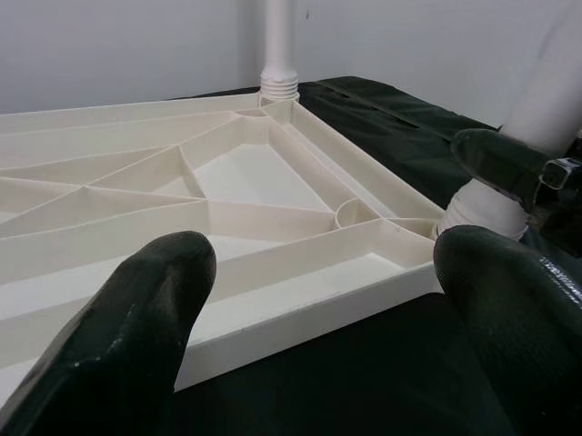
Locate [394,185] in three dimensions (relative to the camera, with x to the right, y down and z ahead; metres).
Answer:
(0.084, -0.027, 0.326)

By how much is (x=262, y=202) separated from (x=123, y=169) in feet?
0.387

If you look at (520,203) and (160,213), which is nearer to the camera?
(520,203)

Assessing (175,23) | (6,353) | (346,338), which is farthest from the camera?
(175,23)

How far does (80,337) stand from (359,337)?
20.0 cm

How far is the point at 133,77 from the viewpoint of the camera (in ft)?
1.604

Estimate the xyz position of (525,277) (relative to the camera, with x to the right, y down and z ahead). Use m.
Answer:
(0.043, 0.012, 0.071)

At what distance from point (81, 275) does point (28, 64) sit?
32.0 cm

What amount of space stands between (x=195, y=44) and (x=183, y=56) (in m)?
0.024

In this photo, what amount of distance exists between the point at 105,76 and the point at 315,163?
12.28 inches

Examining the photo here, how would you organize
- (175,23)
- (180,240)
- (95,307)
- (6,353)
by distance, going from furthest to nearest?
(175,23) → (6,353) → (180,240) → (95,307)

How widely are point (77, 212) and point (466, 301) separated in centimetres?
26.8

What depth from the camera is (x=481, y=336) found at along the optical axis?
80 millimetres

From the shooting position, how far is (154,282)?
69 millimetres

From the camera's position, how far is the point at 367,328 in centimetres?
24.0

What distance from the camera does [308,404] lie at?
0.645 feet

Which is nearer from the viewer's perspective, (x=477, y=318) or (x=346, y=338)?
(x=477, y=318)

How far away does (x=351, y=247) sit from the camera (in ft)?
0.892

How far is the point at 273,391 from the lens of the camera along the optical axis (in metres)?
0.201

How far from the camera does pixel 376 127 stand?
19.38 inches

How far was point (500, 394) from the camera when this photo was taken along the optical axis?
0.074 metres

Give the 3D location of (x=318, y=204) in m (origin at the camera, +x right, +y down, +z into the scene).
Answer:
(0.019, -0.010, 0.334)

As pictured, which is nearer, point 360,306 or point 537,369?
point 537,369
